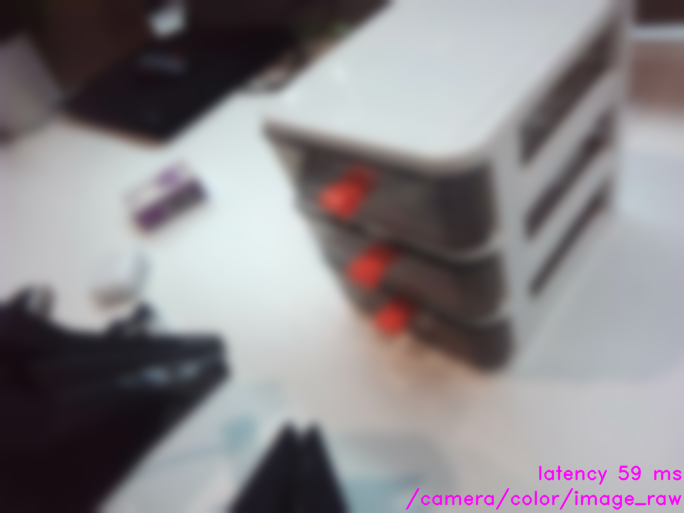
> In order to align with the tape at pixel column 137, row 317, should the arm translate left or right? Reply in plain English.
To reach the tape at pixel column 137, row 317, the hand has to go left.
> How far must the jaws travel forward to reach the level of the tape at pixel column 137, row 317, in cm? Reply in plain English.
Moving straight along its axis, the tool tip reaches the level of the tape at pixel column 137, row 317 after 24 cm.
